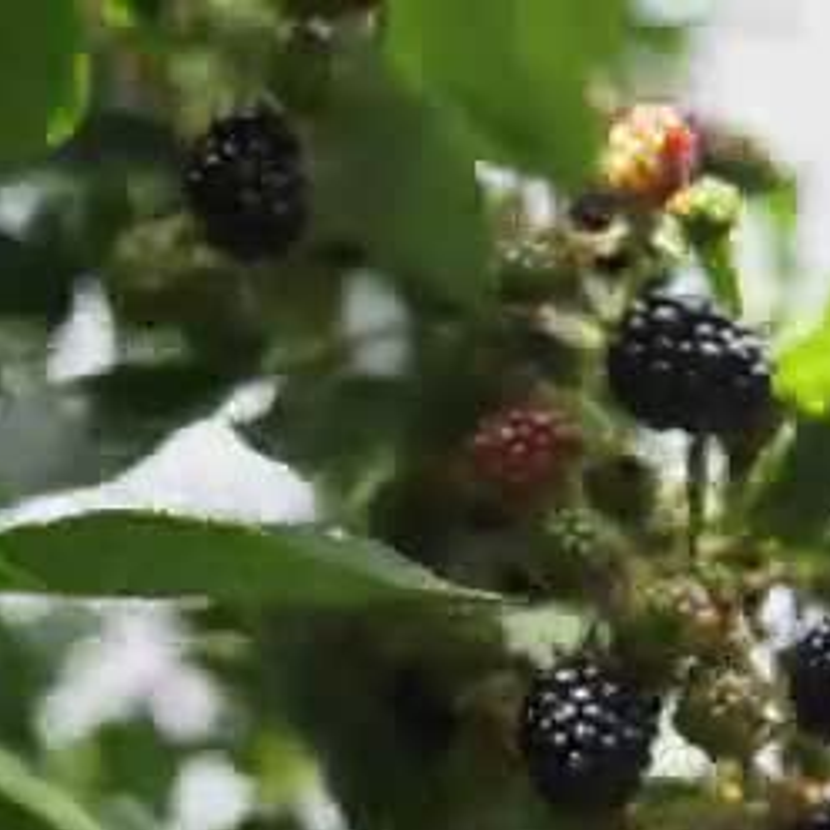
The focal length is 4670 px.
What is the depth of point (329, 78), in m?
0.65
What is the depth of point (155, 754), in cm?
81.8
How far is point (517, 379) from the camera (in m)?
0.65
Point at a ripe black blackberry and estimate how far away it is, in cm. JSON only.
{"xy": [691, 369], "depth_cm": 60.6}
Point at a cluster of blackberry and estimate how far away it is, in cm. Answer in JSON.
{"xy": [671, 614], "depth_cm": 61.5}
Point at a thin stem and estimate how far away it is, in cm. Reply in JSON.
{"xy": [697, 486], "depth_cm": 63.1}
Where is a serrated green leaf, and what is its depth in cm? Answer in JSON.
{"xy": [199, 563], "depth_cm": 52.4}
